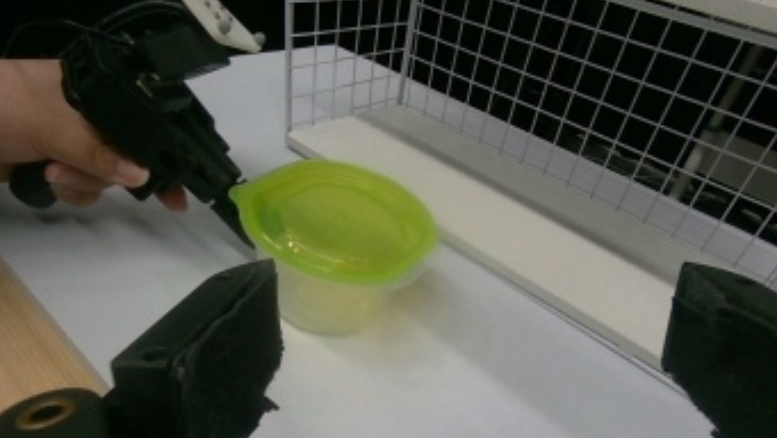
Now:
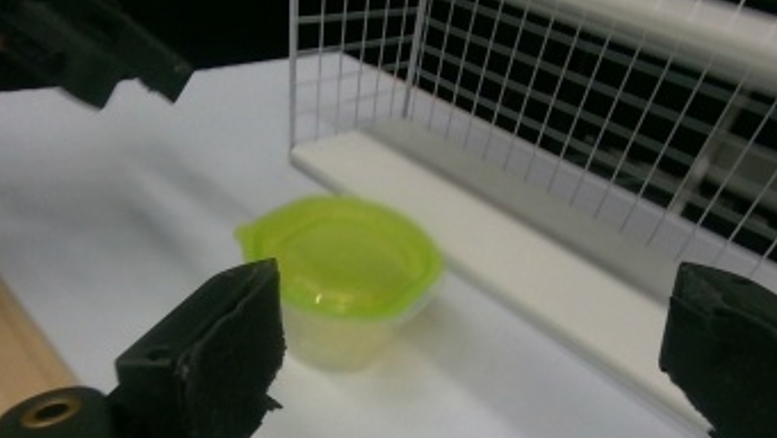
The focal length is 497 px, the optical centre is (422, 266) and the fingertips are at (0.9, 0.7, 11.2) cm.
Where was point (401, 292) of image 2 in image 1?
[396, 260]
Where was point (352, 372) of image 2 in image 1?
[346, 336]
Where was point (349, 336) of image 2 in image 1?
[343, 301]
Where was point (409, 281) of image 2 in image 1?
[403, 250]
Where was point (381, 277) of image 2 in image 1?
[376, 244]
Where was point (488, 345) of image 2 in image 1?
[484, 313]
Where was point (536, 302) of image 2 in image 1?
[533, 274]
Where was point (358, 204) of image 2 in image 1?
[356, 171]
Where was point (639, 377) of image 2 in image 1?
[633, 343]
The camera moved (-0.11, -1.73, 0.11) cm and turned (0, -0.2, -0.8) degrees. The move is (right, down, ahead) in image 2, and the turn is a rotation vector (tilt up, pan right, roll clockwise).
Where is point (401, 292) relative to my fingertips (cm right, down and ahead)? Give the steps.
Match in image 1: (396, 260)
Lens distortion: small
Corrected for the turn = (396, 260) rotated by (0, 0.2, 0.8) degrees = (398, 260)
Shift in y = 260 - 292 = -32 px
Pixels from centre = 260 - 266 = -6 px
Depth = (focal length * move down - pixels from centre * move ahead) / shift = (497 * (-1.73) - (-6) * 0.11) / (-32) = (-859.81 - (-0.66)) / (-32) = -859.15 / (-32) = 26.8 cm
Right of the camera = (x - centre x) * depth / focal length = (401 - 422) * 26.8 / 497 = -1.1 cm
Down from the camera = (y - centre y) * depth / focal length = (292 - 266) * 26.8 / 497 = 1.4 cm
From the fingertips = (right, down, depth) - fingertips = (-1.1, 1.4, 26.8) - (0.9, 0.7, 11.2) = (-2.0, 0.7, 15.6) cm
Between the fingers? no
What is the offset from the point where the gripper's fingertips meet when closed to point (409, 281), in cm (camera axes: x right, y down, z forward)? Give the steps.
Match in image 1: (403, 250)
Lens distortion: small
Corrected for the turn = (403, 250) rotated by (0, 0.2, 0.8) degrees = (405, 250)
Shift in y = 250 - 281 = -31 px
Pixels from centre = 250 - 266 = -16 px
Depth = (focal length * move down - pixels from centre * move ahead) / shift = (497 * (-1.73) - (-16) * 0.11) / (-31) = (-859.81 - (-1.76)) / (-31) = -858.05 / (-31) = 27.7 cm
Right of the camera = (x - centre x) * depth / focal length = (409 - 422) * 27.7 / 497 = -0.7 cm
Down from the camera = (y - centre y) * depth / focal length = (281 - 266) * 27.7 / 497 = 0.8 cm
From the fingertips = (right, down, depth) - fingertips = (-0.7, 0.8, 27.7) - (0.9, 0.7, 11.2) = (-1.6, 0.1, 16.5) cm
Between the fingers? no
